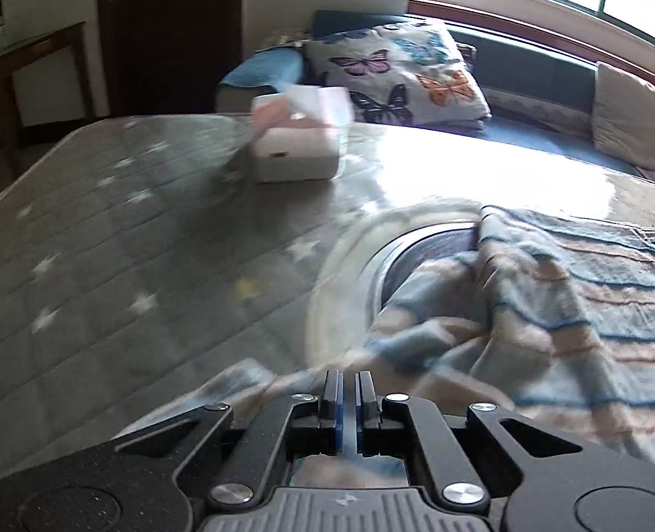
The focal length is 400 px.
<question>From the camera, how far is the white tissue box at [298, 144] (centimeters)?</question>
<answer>37.5 centimeters.</answer>
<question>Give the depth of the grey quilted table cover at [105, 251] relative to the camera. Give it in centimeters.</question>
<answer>31.5 centimeters.</answer>
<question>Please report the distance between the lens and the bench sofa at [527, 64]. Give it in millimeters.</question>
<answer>1516 millimeters.</answer>
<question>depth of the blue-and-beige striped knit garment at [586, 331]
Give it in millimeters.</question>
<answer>250 millimeters.</answer>
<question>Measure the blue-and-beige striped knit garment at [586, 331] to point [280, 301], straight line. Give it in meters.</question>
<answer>0.231 meters.</answer>
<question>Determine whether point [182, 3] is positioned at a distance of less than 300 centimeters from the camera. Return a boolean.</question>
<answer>True</answer>
